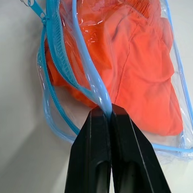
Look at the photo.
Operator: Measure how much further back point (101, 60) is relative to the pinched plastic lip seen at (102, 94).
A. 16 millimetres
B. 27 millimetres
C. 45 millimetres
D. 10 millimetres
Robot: C
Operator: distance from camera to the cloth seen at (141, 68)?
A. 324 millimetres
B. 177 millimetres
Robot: B
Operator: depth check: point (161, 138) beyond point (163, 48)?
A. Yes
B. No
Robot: B
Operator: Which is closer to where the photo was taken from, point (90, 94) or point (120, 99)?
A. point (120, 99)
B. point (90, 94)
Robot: B
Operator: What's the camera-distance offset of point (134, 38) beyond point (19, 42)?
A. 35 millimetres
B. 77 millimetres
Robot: A
